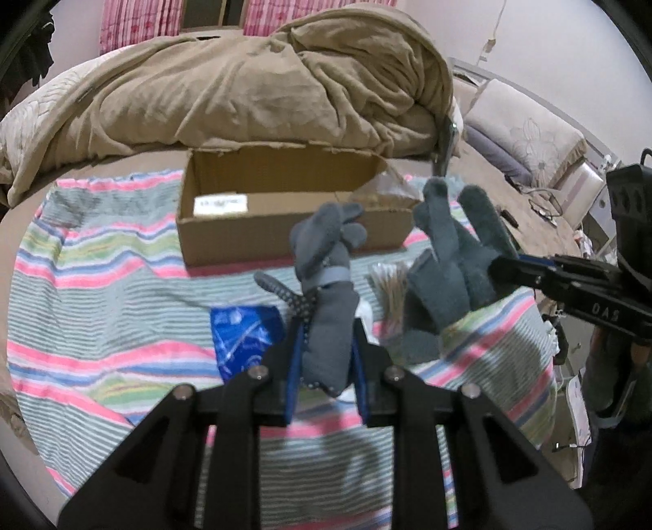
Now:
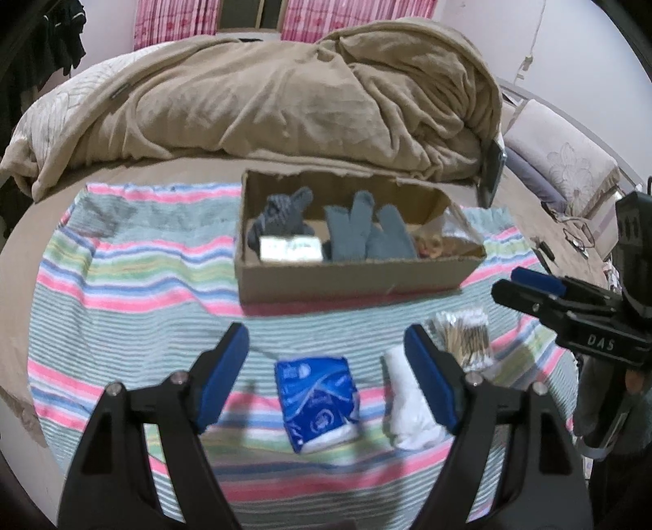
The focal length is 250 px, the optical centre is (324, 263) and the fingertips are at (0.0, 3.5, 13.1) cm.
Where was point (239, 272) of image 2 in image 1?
[178, 232]
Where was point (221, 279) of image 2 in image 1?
[170, 248]
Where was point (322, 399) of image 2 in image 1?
[253, 345]
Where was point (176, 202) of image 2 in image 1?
[134, 189]
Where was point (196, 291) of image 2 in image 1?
[148, 261]
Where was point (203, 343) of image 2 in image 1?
[150, 301]
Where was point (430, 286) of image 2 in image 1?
[369, 243]
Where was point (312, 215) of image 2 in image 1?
[254, 187]
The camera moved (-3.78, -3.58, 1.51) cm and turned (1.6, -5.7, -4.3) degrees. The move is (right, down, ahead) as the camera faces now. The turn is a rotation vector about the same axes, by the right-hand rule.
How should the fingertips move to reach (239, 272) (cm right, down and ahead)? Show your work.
Match in image 1: (178, 232)
Lens distortion: too large to triangulate
Depth by eye ≈ 17.9 cm
Right of the camera ≈ -6.3 cm
Down from the camera ≈ 0.7 cm
Offset = (right, down, depth) - fingertips = (-6.3, 0.7, 17.9) - (0.0, 3.5, 13.1) = (-6.3, -2.8, 4.8) cm
Would the fingertips close on that exact spot? no
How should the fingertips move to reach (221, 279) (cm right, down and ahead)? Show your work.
Match in image 1: (170, 248)
Lens distortion: too large to triangulate
Depth by eye ≈ 22.6 cm
Right of the camera ≈ -9.8 cm
Down from the camera ≈ 1.6 cm
Offset = (right, down, depth) - fingertips = (-9.8, 1.6, 22.6) - (0.0, 3.5, 13.1) = (-9.8, -1.9, 9.5) cm
Would the fingertips close on that exact spot? no
